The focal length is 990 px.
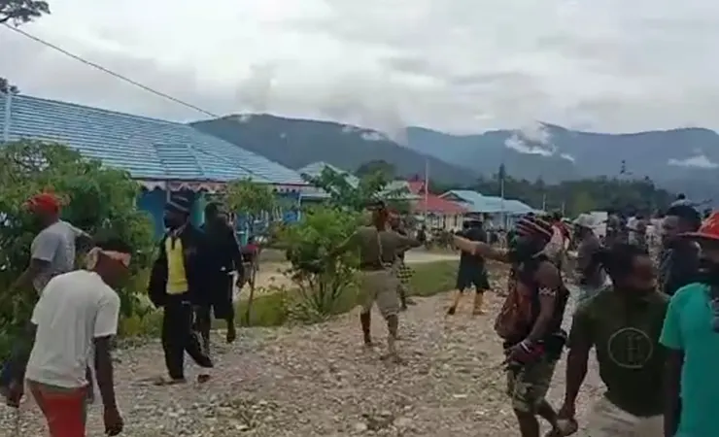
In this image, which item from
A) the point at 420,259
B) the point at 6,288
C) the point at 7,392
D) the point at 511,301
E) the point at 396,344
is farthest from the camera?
the point at 420,259

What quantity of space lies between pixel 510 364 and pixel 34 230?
16.0ft

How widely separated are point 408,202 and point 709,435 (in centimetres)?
2322

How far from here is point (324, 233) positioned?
512 inches

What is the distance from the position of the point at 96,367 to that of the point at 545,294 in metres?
2.35

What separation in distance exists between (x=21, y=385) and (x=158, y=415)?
5.21ft

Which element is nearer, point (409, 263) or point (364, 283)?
point (364, 283)

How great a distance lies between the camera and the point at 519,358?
5.39m

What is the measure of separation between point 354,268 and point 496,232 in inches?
807

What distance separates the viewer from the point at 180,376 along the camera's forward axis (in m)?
8.48

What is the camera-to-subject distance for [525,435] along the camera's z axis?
18.4 ft

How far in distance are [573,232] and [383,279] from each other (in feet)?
8.93

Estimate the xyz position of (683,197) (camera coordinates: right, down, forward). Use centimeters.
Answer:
(249, -16, 765)

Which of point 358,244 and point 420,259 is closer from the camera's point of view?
point 358,244

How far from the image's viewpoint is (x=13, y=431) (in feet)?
22.2

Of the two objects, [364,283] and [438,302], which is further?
[438,302]

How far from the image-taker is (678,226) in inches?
239

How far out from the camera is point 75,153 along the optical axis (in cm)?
959

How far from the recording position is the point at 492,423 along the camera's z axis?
7480mm

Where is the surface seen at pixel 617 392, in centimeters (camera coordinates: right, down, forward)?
(107, 73, 414)

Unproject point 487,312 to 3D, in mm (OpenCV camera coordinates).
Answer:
(1873, 1375, 14570)

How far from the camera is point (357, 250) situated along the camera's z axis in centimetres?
1058

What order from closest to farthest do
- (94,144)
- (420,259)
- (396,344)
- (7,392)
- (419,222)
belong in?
(7,392), (396,344), (94,144), (420,259), (419,222)
